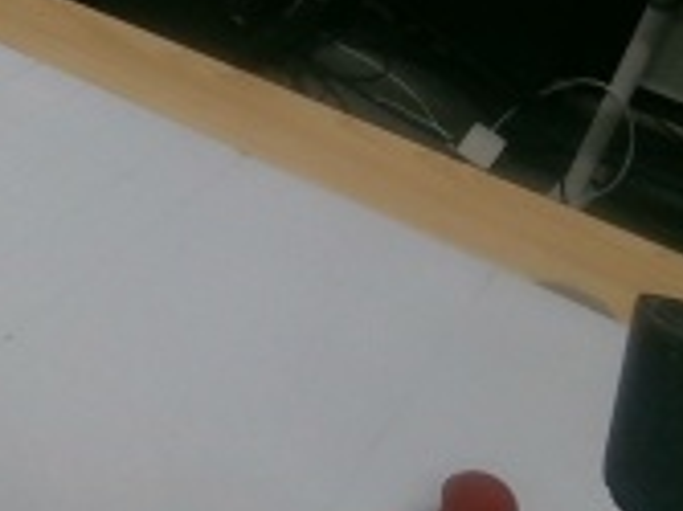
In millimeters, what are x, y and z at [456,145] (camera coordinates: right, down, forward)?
(212, -211, 1790)

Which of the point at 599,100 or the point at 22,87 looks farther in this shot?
the point at 599,100

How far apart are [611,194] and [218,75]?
56.48 inches

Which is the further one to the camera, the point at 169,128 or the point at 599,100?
the point at 599,100

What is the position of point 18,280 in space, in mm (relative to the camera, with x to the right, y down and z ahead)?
(-116, 8, 308)

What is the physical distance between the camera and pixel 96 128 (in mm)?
392

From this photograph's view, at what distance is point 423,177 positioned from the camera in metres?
0.448

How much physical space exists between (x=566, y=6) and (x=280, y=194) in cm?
143.5

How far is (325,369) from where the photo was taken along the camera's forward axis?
0.305 meters

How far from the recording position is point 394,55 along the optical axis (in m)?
1.991

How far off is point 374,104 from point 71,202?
1554 mm

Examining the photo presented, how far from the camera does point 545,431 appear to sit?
0.305 metres

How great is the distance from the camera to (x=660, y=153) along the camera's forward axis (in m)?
1.952

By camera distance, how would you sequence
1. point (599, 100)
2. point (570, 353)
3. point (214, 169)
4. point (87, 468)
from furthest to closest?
point (599, 100) > point (214, 169) > point (570, 353) > point (87, 468)

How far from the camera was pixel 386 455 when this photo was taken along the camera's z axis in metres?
0.281

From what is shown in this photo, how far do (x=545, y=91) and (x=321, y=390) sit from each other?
1.551m

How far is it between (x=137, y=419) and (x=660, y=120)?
5.243 ft

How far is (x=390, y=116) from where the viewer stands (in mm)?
1833

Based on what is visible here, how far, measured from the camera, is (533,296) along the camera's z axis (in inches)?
14.19

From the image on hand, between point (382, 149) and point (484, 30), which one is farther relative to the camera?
point (484, 30)

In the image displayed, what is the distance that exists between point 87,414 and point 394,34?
179.9 cm

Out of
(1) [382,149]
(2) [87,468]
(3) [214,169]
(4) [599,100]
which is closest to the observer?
(2) [87,468]

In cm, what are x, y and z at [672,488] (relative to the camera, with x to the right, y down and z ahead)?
(3.2, 2.3, 9.2)
